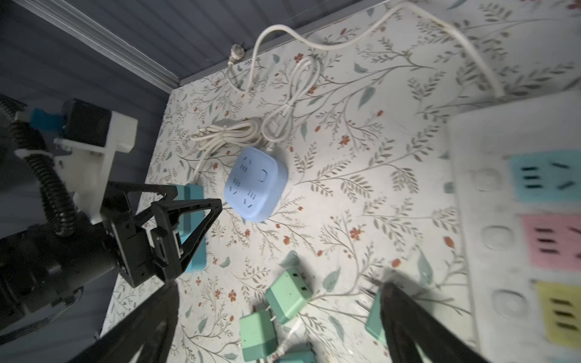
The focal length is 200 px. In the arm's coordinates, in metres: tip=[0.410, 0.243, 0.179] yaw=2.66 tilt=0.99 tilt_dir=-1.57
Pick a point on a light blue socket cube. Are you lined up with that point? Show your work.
Light blue socket cube: at (254, 183)
Spot straight below the gripper: (364, 272)
Error right in the image ≈ -0.137 m
Error up in the image ≈ 0.116 m
Image right, in the arm's axes = (cos(yaw), sin(yaw)) = (cos(2.66), sin(2.66)) = (-0.886, 0.463)
Image up, in the arm's axes = (-sin(yaw), cos(yaw)) = (-0.463, -0.886)
Move = error right · image right + error up · image up = -0.137 · (-0.886, 0.463) + 0.116 · (-0.463, -0.886) = (0.068, -0.166) m
New position = tip + move = (0.410, 0.243) + (0.068, -0.166) = (0.478, 0.077) m
Distance to move = √(0.068² + (-0.166)²) = 0.179 m
Lined up (within 0.02 m)? 0.179 ≥ 0.02, so no
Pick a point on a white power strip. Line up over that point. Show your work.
White power strip: at (515, 220)
Spot straight below the gripper: (364, 272)
Error right in the image ≈ 0.119 m
Error up in the image ≈ 0.037 m
Image right, in the arm's axes = (cos(yaw), sin(yaw)) = (cos(2.66), sin(2.66)) = (-0.886, 0.463)
Image up, in the arm's axes = (-sin(yaw), cos(yaw)) = (-0.463, -0.886)
Move = error right · image right + error up · image up = 0.119 · (-0.886, 0.463) + 0.037 · (-0.463, -0.886) = (-0.123, 0.022) m
New position = tip + move = (0.410, 0.243) + (-0.123, 0.022) = (0.287, 0.265) m
Distance to move = √((-0.123)² + 0.022²) = 0.125 m
Lined up before the move (within 0.02 m)? 0.125 ≥ 0.02, so no
